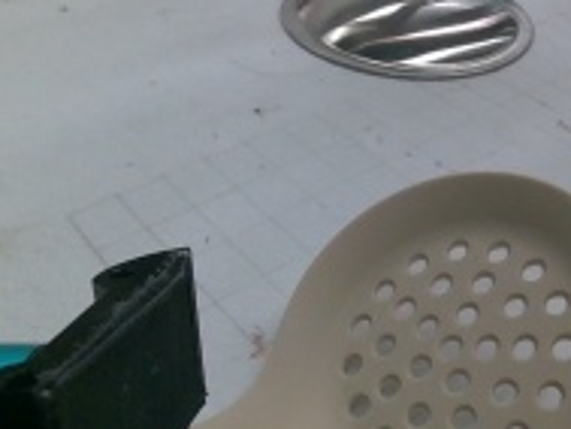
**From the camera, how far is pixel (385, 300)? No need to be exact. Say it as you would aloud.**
twenty centimetres

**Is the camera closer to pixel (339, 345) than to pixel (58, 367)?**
nope

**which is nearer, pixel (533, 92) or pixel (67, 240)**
pixel (67, 240)

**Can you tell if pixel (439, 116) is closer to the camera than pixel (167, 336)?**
nope

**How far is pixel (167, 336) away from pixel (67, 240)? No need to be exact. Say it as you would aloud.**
eighteen centimetres

